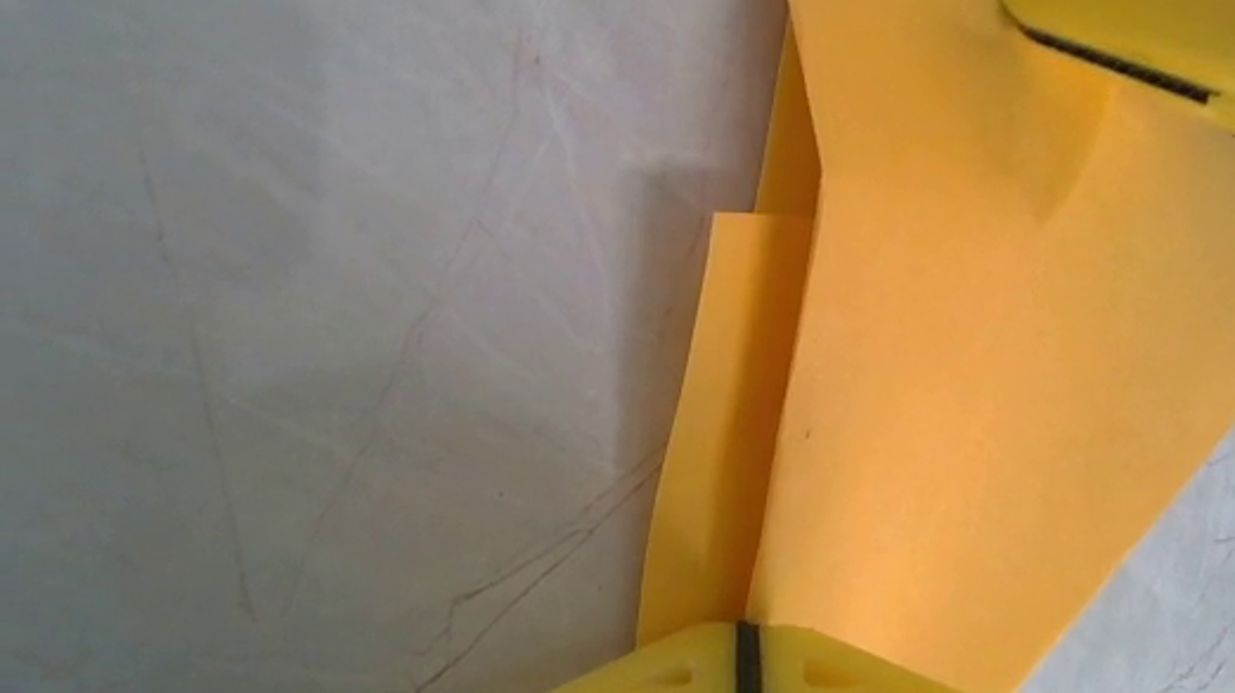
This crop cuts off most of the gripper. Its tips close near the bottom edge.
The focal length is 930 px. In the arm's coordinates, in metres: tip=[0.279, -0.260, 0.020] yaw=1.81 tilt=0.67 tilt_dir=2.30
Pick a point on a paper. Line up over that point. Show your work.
Paper: at (994, 372)
Spot straight below the gripper: (729, 661)
Offset right in the picture ≈ 0.035 m
Offset up in the picture ≈ 0.026 m
Picture right, in the arm's axes = (cos(yaw), sin(yaw)) = (cos(1.81), sin(1.81)) = (-0.237, 0.972)
Picture up, in the arm's axes = (-sin(yaw), cos(yaw)) = (-0.972, -0.237)
Move = offset right · picture right + offset up · picture up = 0.035 · (-0.237, 0.972) + 0.026 · (-0.972, -0.237) = (-0.034, 0.028) m
New position = tip + move = (0.279, -0.260) + (-0.034, 0.028) = (0.245, -0.232) m
Distance to move = √((-0.034)² + 0.028²) = 0.044 m
Lined up already (within 0.02 m)? 0.044 ≥ 0.02, so no
